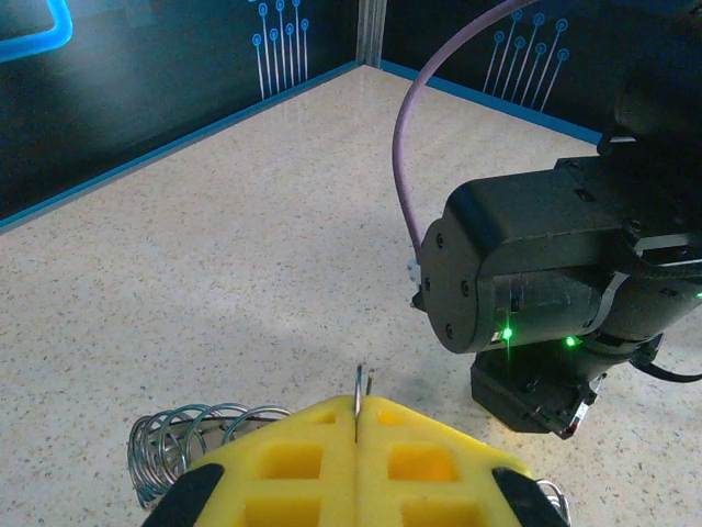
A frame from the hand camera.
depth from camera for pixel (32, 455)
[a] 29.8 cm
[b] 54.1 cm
[a] 29.8 cm
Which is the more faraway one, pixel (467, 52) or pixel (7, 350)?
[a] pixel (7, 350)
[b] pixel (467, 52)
[b] pixel (467, 52)
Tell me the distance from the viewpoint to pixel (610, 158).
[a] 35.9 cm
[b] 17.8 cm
[b] 17.8 cm
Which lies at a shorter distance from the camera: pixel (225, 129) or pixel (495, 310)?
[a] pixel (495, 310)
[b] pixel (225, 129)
[a] pixel (495, 310)
